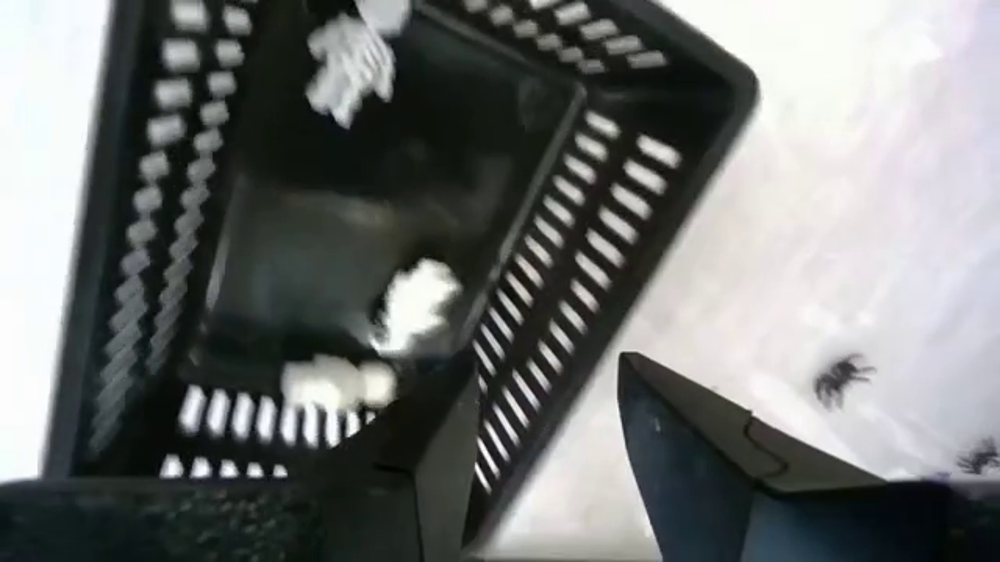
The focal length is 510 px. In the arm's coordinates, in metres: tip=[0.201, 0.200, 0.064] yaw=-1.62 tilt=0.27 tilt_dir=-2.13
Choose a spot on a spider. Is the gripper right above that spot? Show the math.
Spider: pixel (844, 378)
Where the gripper would land: (490, 258)
Error right in the picture ≈ 0.196 m
Error up in the picture ≈ -0.101 m
Picture right, in the arm's axes = (cos(yaw), sin(yaw)) = (cos(-1.62), sin(-1.62)) = (-0.049, -0.999)
Picture up, in the arm's axes = (-sin(yaw), cos(yaw)) = (0.999, -0.049)
Move = error right × picture right + error up × picture up = 0.196 × (-0.049, -0.999) + (-0.101) × (0.999, -0.049) = (-0.111, -0.191) m
Goal = tip + move = (0.201, 0.200) + (-0.111, -0.191) = (0.090, 0.009) m
Length of the move = √((-0.111)² + (-0.191)²) = 0.221 m
Lined up (within 0.02 m)? 0.221 ≥ 0.02, so no
